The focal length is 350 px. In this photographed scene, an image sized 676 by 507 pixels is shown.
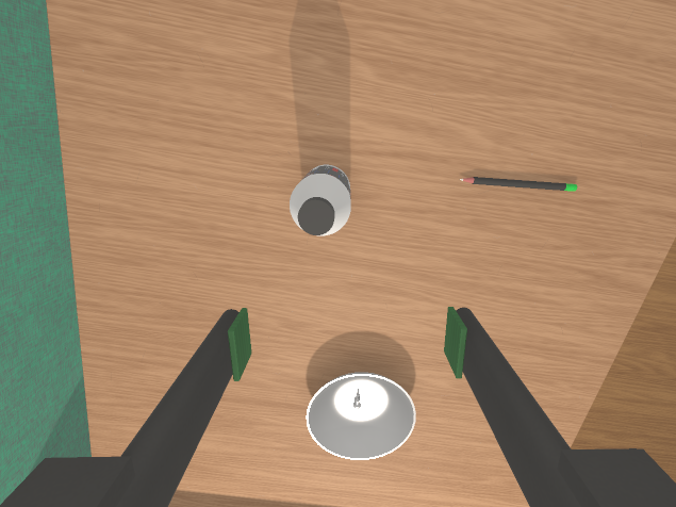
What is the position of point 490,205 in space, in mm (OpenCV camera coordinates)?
(191, -61, 420)

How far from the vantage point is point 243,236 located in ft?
1.459

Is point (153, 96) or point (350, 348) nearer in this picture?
point (153, 96)

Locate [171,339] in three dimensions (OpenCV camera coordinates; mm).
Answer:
(-232, 120, 500)

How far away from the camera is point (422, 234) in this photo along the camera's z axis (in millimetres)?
436

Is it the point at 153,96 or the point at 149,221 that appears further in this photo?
the point at 149,221

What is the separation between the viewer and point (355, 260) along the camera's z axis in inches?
17.75

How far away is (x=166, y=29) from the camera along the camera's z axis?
0.369 m

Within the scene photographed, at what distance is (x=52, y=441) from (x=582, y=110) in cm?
96.1

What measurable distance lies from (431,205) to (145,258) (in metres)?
0.372

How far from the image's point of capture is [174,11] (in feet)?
1.191

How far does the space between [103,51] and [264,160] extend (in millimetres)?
197

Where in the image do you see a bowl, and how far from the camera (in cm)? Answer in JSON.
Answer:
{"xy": [363, 424], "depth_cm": 53.8}

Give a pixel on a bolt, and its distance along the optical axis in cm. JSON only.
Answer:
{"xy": [357, 402], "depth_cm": 51.4}

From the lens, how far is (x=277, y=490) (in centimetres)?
59.9

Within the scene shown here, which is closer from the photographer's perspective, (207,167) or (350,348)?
(207,167)

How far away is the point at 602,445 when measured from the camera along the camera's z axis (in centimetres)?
143.3

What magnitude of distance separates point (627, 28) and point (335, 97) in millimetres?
320

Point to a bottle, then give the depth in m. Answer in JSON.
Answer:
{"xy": [318, 208], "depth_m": 0.281}

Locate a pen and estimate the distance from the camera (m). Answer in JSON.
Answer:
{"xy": [521, 183], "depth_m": 0.401}

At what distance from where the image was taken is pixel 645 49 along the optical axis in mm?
356
